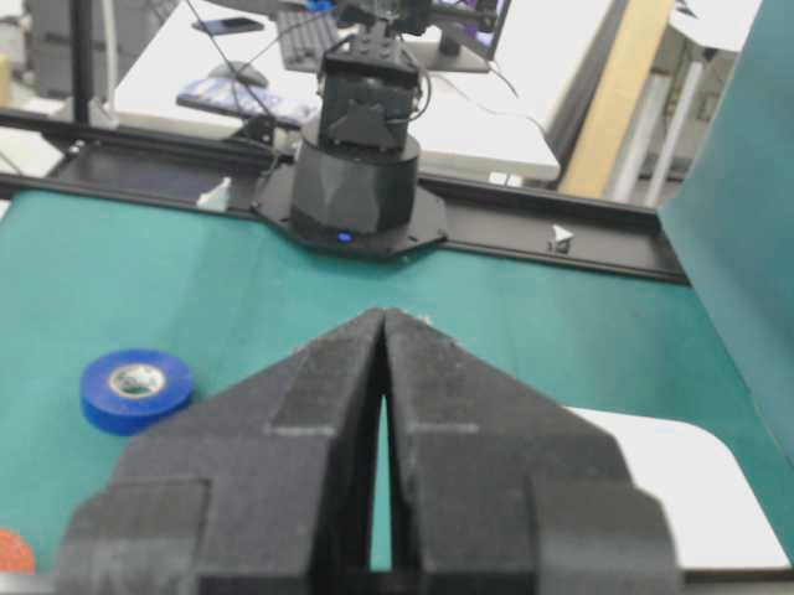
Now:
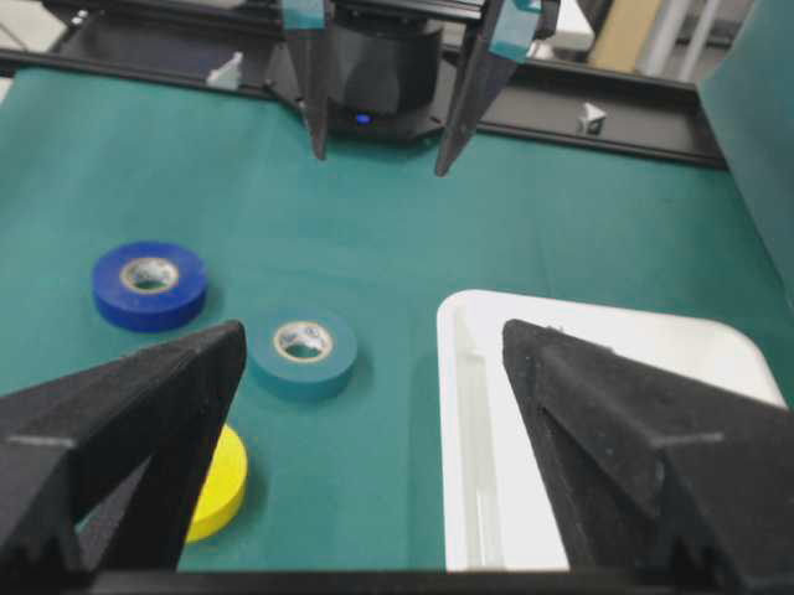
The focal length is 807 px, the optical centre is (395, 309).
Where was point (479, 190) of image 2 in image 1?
[455, 303]
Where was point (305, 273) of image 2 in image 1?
hidden
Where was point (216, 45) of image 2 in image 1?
[206, 172]
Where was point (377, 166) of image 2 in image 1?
[358, 281]
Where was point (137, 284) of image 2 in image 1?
[124, 389]
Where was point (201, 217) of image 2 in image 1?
[188, 327]
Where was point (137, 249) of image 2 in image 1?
[126, 356]
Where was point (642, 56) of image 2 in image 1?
[607, 189]
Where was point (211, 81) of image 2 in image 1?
[201, 203]
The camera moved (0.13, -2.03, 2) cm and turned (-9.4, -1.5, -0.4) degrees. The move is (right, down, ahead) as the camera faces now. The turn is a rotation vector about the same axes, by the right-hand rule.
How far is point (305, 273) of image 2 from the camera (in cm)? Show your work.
In image 1: hidden, so can't triangulate
Depth by eye ≈ 58.5 cm
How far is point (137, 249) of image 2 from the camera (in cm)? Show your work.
In image 1: (126, 356)
Lens distortion: small
With the camera's turn undone = (126, 356) rotated by (9.4, 1.5, 0.4) degrees = (148, 222)
Disparity in y = 222 - 249 = -27 px
Pixels from centre = 222 - 309 = -87 px
Depth = (focal length * move down - pixels from centre * move ahead) / disparity = (807 * (-2.03) - (-87) * 2) / (-27) = (-1638.21 - (-174)) / (-27) = -1464.21 / (-27) = 54.2 cm
